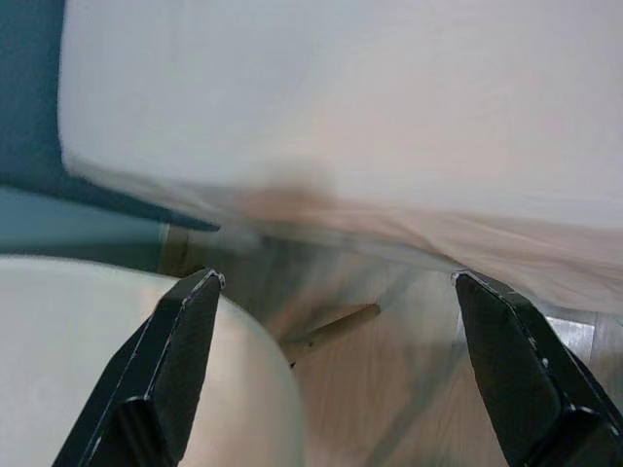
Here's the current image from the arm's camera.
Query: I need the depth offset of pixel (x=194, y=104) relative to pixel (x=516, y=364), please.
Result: 0.290 metres
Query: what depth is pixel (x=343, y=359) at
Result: 0.720 metres
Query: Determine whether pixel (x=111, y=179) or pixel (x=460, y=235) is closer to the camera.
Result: pixel (x=460, y=235)
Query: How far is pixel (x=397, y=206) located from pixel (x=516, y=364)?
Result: 0.229 metres
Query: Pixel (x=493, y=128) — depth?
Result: 0.267 metres
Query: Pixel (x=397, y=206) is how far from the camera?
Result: 0.303 metres
